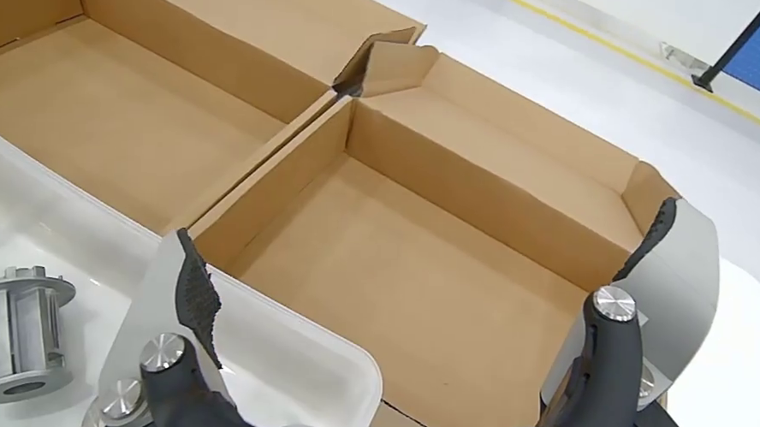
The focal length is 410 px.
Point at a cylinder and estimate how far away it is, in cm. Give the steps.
Location: (15, 340)
Opposite edges: (7, 270), (35, 396)
Apparent size = √((35 - 7)² + (396 - 270)²) = 129 px
Actual size ≈ 7.2 cm
Distance from the camera = focal length · actual size / apparent size = 410 · 7.2 / 129 = 22.9 cm
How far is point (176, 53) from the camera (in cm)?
42.0
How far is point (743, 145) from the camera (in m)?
2.28
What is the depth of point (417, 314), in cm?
33.2
